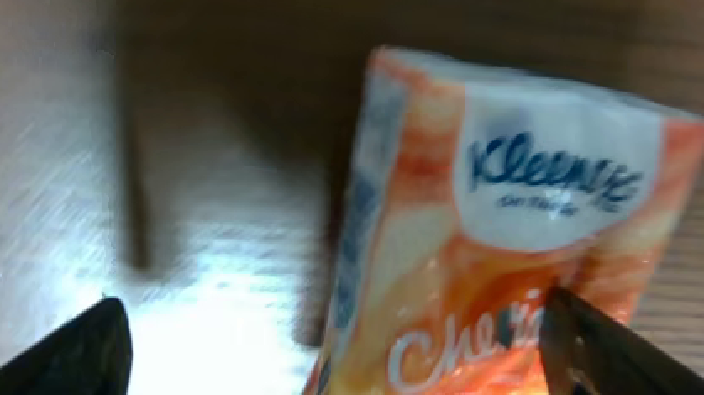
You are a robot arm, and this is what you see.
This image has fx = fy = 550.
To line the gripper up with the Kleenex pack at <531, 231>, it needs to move 1.3 in to the right.
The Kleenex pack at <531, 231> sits 3.5 in from the camera.
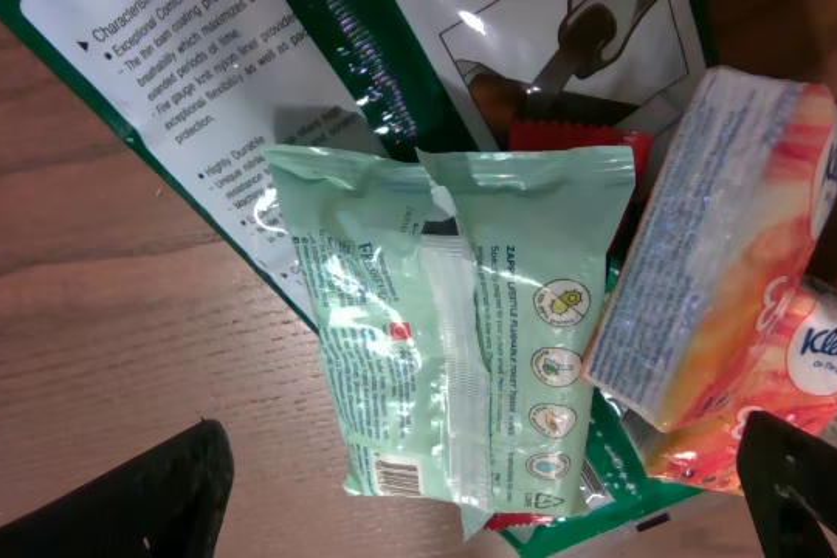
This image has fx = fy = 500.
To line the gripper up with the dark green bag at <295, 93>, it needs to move 1.7 in to the left.
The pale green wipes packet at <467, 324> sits 4.8 in from the camera.
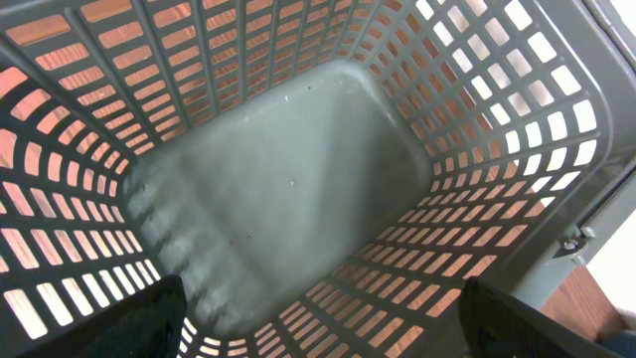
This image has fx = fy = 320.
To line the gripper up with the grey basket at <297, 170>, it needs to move 1.0 in to the left.
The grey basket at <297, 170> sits 14.6 in from the camera.
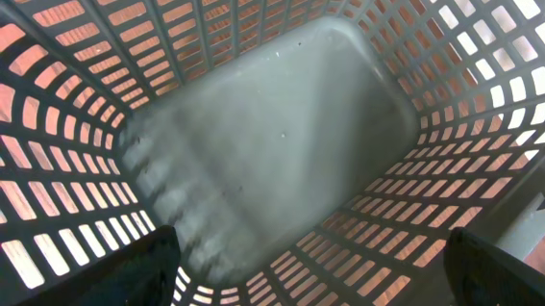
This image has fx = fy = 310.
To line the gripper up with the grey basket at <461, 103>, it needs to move 6.6 in to the right.
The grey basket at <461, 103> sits 13.4 in from the camera.
